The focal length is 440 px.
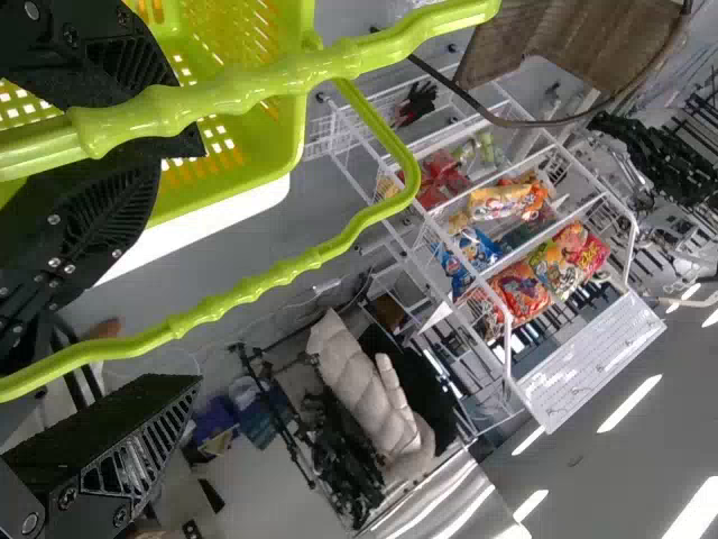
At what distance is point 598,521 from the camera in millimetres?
3983

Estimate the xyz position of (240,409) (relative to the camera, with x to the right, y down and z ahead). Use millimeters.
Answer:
(-1044, 1281, 3907)

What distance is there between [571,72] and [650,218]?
2024 millimetres

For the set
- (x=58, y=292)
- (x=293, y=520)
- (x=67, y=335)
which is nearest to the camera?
(x=58, y=292)

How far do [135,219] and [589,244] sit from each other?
1.881 m

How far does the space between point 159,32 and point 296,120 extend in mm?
184

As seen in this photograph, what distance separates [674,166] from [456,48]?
2701 millimetres

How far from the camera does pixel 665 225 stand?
3.026m

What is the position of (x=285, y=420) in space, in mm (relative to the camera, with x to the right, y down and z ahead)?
(-594, 1270, 3597)

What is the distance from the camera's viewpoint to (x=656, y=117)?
5607 millimetres

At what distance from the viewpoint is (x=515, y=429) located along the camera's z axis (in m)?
8.490

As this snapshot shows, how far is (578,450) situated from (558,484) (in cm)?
66.2

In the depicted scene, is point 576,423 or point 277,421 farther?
point 576,423

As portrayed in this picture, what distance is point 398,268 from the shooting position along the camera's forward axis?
3.916 metres

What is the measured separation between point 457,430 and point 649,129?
10.016ft

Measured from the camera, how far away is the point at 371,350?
3.497m

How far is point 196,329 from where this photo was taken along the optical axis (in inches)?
106.11

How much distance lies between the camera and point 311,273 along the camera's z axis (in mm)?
3065

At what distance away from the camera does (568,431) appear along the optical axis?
648.6cm

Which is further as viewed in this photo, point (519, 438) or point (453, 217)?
point (519, 438)

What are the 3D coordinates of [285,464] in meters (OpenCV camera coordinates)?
(-0.656, 1.799, 3.964)

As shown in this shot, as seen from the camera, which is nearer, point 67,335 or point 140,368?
point 67,335

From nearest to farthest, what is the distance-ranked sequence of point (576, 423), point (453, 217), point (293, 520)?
point (453, 217) → point (293, 520) → point (576, 423)
